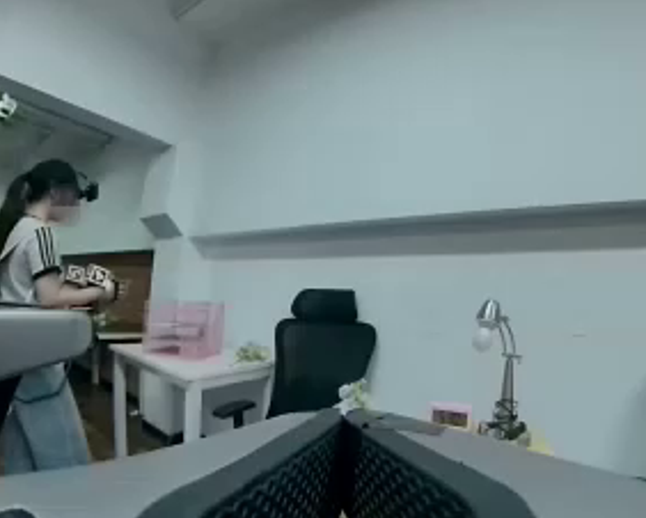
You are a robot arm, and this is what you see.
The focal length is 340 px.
Tell me the distance from the viewpoint to the spot at [273, 83].
Answer:
2.04 m
How far from the camera would you say the spot at [612, 278] is?
Answer:
1.08 m
Let me check the distance from the spot at [516, 99] to the spot at [273, 83].
Answer:
1.46 m
For my depth test, please say which of the spot at [44, 338] and the spot at [367, 81] is the farther object.
Answer:
the spot at [367, 81]
Estimate the real-world distance between the spot at [612, 278] and the spot at [161, 429].
Answer:
2.77 m
Depth estimate for the spot at [161, 429], please.
Answer:
2.23 m
How far is the spot at [516, 99] from where the picture was taken?
Answer:
1.23 m
Estimate the distance from the camera to the spot at [314, 225].
Answer:
1.73 m
